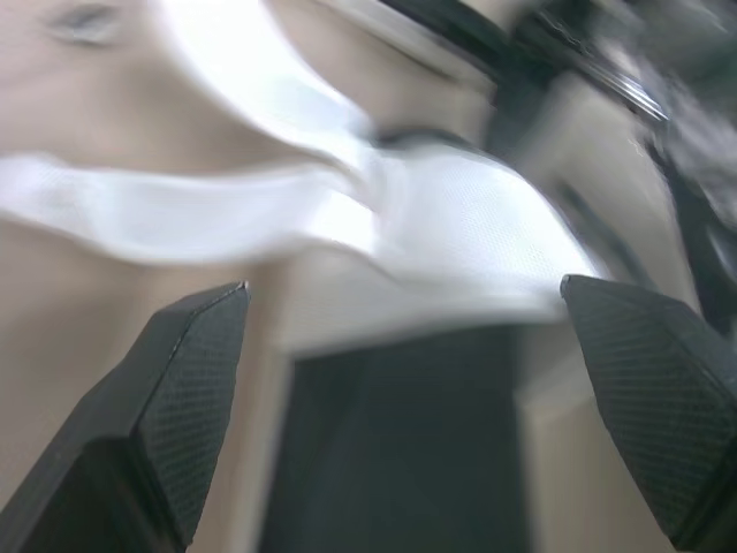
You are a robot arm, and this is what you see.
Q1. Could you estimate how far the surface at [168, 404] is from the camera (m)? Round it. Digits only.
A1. 0.06

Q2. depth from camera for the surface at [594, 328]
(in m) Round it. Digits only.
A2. 0.09

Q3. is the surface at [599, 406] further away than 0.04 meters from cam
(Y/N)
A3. Y

